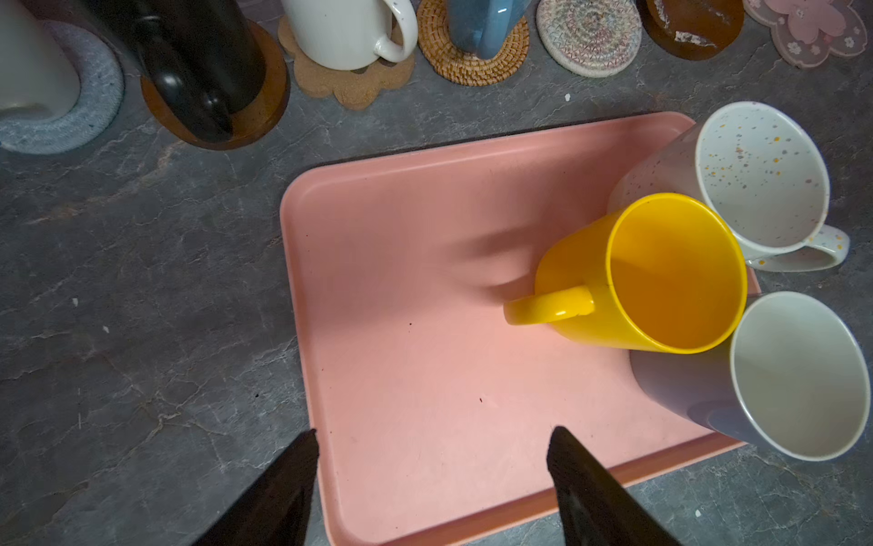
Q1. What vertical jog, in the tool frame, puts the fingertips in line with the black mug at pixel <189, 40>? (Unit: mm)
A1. 120 mm up

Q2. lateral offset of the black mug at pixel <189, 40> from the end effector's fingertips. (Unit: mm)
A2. 143 mm left

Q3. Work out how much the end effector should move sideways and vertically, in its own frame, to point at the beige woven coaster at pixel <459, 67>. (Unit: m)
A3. 0.027 m right, 0.117 m up

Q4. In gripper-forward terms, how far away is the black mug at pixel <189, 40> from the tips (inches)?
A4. 6.4 in

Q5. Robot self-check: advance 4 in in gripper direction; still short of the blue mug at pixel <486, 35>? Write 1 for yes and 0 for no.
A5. 1

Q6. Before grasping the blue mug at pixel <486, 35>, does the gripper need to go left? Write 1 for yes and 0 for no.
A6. 0

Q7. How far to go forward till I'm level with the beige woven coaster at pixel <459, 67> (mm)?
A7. 264 mm

